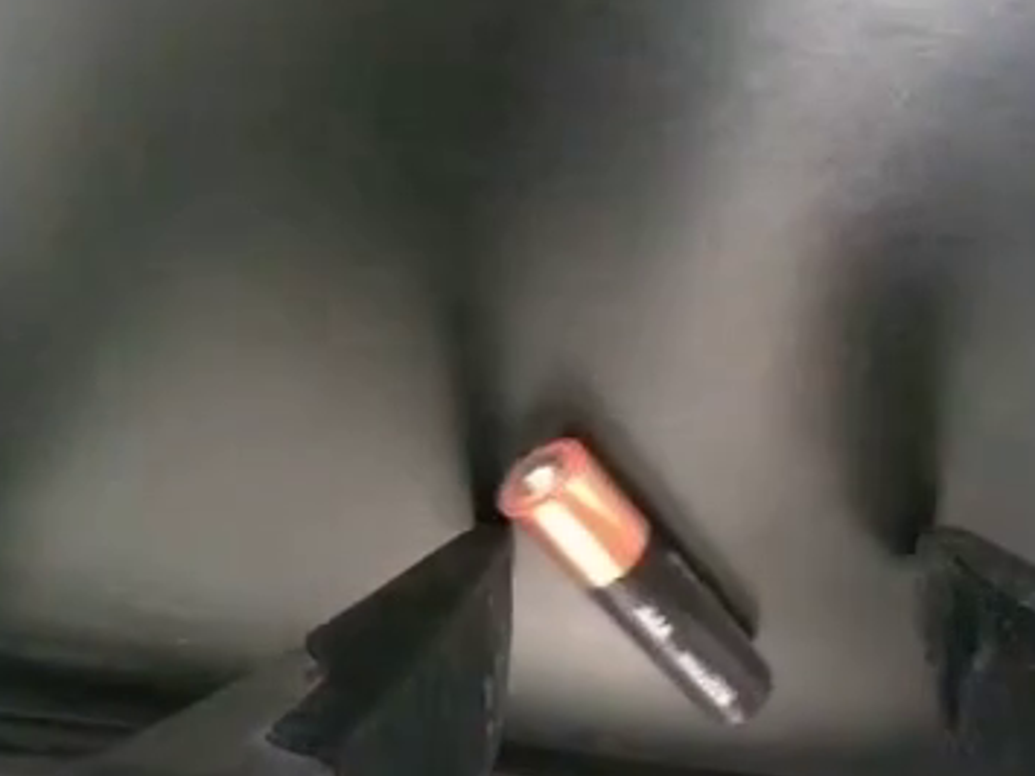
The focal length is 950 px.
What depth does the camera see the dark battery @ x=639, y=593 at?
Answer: 10 cm
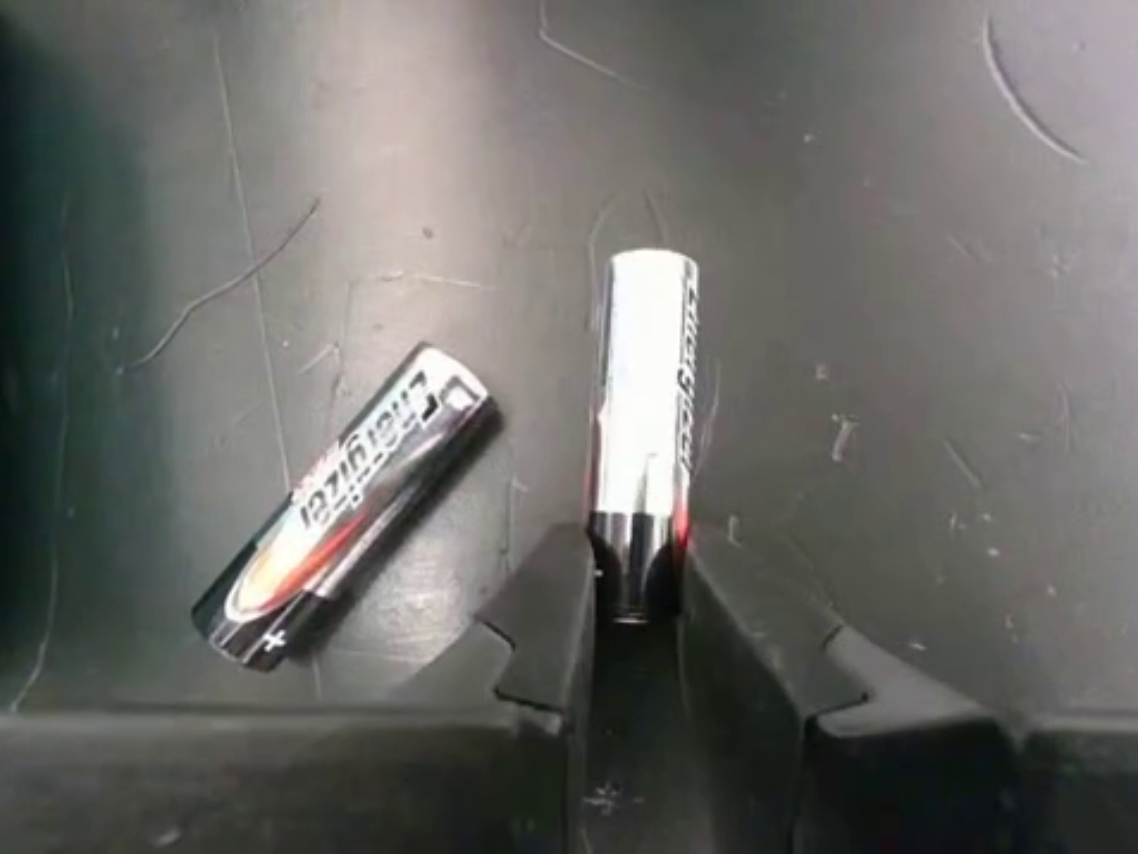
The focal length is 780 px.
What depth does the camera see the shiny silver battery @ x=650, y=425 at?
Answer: 10 cm
